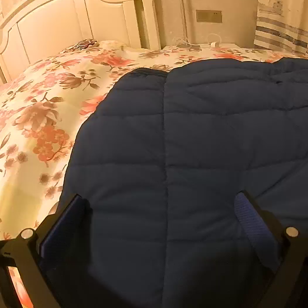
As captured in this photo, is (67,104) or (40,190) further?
(67,104)

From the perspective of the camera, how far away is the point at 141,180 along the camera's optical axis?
12.0 cm

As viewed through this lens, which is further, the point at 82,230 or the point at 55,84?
the point at 55,84

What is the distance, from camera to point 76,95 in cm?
30.3

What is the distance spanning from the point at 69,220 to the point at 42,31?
59.65 inches

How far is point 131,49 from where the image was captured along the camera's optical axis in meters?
0.521

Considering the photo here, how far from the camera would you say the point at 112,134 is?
14.4 centimetres

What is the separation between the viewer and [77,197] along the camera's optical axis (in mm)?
107

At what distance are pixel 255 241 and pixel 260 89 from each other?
0.140m

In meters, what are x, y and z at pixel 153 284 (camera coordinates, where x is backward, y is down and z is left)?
(-0.083, 0.073, 0.001)

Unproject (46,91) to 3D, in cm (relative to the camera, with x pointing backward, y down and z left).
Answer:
(-28.7, -11.6, 20.7)

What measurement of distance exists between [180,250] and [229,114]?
114 mm

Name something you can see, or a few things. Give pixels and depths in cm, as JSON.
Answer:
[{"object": "bedspread", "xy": [21, 134], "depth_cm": 21.5}, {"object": "coat", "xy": [218, 157], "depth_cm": 12.4}]

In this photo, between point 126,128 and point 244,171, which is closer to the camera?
point 244,171

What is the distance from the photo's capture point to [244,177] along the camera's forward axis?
117 millimetres

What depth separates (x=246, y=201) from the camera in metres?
0.094

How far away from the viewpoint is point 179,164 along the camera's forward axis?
4.95 inches

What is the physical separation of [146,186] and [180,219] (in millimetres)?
31
